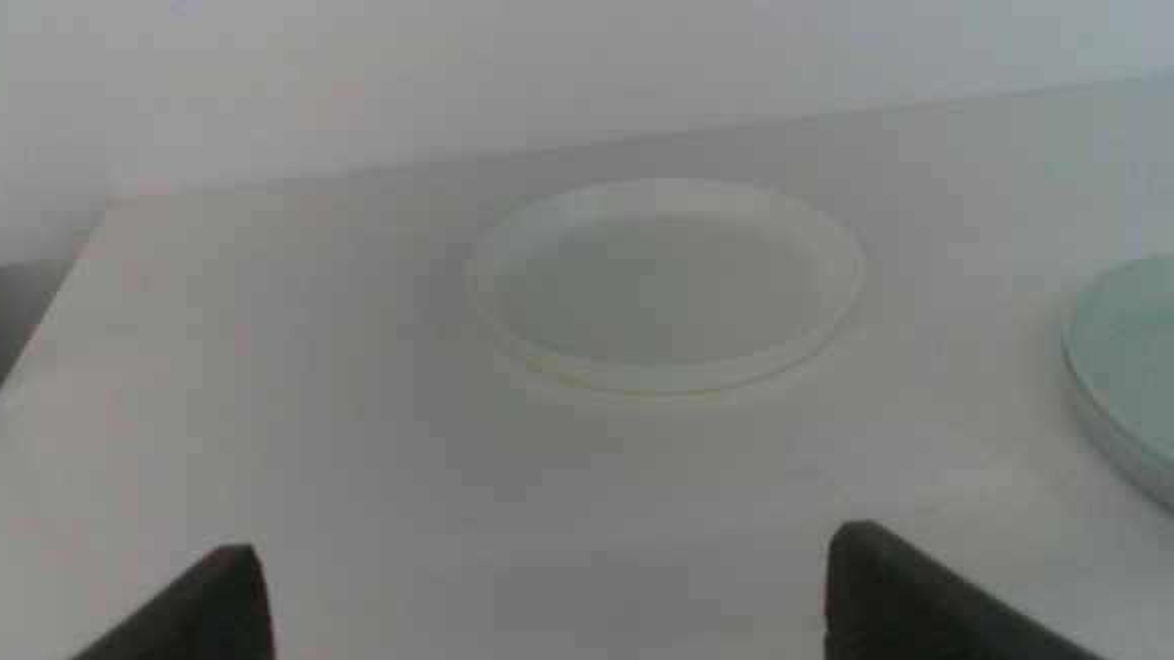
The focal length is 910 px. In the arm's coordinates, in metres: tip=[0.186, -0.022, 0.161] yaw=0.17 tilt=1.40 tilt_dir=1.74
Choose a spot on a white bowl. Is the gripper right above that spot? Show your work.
White bowl: pixel (664, 282)
Spot straight below the gripper: below the image
Offset right in the image: about 0.060 m
Offset up in the image: about 0.320 m
Image right, in the arm's axes = (cos(yaw), sin(yaw)) = (cos(0.17), sin(0.17)) = (0.986, 0.169)
Image up, in the arm's axes = (-sin(yaw), cos(yaw)) = (-0.169, 0.986)
Move = offset right * image right + offset up * image up = 0.060 * (0.986, 0.169) + 0.320 * (-0.169, 0.986) = (0.005, 0.326) m
Target = tip + move = (0.186, -0.022) + (0.005, 0.326) = (0.191, 0.304) m
Length of the move = sqrt(0.005^2 + 0.326^2) = 0.326 m
Lined up (within 0.02 m)? 0.326 >= 0.02, so no
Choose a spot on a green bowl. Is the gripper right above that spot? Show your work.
Green bowl: pixel (1130, 385)
Spot straight below the gripper: below the image
Offset right in the image: about 0.223 m
Offset up in the image: about 0.207 m
Image right, in the arm's axes = (cos(yaw), sin(yaw)) = (cos(0.17), sin(0.17)) = (0.986, 0.169)
Image up, in the arm's axes = (-sin(yaw), cos(yaw)) = (-0.169, 0.986)
Move = offset right * image right + offset up * image up = 0.223 * (0.986, 0.169) + 0.207 * (-0.169, 0.986) = (0.185, 0.242) m
Target = tip + move = (0.186, -0.022) + (0.185, 0.242) = (0.371, 0.220) m
Length of the move = sqrt(0.185^2 + 0.242^2) = 0.305 m
Lined up (within 0.02 m)? 0.305 >= 0.02, so no
